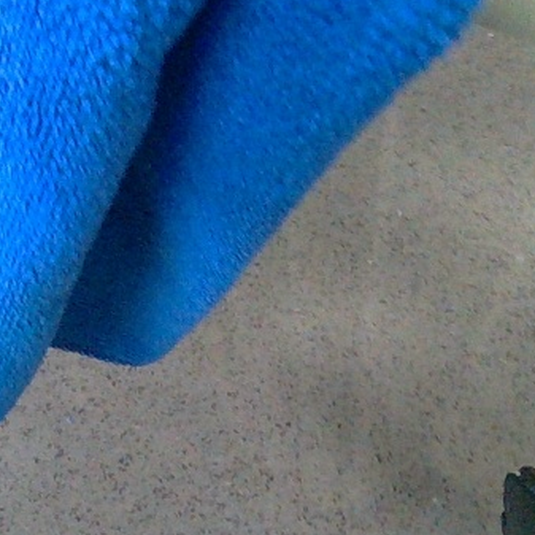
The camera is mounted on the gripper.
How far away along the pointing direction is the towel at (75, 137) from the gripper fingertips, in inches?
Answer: Around 0.6 in
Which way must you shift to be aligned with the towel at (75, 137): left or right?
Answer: Left
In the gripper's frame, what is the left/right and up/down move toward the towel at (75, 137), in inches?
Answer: Left 0.9 in and up 2.0 in
